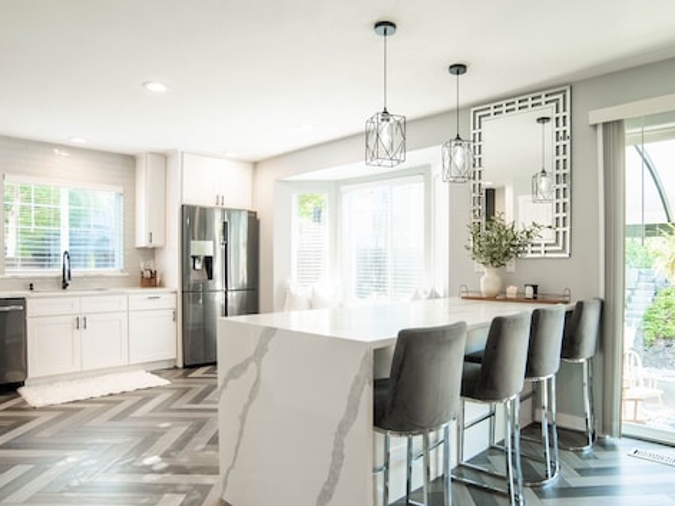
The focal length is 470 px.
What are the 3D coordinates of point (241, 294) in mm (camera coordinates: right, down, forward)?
(-1192, 529, 5985)

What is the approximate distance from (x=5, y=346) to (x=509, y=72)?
5000mm

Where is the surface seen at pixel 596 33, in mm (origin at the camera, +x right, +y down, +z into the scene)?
(1510, -1272, 2680)

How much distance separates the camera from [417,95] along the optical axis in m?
3.74

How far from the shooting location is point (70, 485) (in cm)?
269

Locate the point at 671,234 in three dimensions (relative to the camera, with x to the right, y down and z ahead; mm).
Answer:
(2306, -128, 3097)

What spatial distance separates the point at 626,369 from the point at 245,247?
14.4 feet

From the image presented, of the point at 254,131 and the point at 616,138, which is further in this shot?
the point at 254,131

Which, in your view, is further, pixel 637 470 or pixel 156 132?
pixel 156 132

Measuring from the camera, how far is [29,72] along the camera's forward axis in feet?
11.4

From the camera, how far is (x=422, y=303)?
3.40m

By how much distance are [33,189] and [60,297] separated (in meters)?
1.34

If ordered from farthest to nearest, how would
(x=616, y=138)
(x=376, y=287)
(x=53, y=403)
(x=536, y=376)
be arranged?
(x=376, y=287), (x=53, y=403), (x=616, y=138), (x=536, y=376)

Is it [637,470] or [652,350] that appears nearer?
[637,470]

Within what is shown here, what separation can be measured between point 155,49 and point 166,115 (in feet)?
4.53

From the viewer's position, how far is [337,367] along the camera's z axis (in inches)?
72.3

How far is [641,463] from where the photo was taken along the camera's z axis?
2.72 metres

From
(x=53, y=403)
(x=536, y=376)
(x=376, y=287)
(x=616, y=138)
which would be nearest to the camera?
(x=536, y=376)

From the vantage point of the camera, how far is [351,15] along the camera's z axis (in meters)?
2.56

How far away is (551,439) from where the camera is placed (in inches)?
123

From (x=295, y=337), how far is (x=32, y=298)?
3.93 m

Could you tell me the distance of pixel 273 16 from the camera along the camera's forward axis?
8.58 ft

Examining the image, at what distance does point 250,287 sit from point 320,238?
3.61 feet
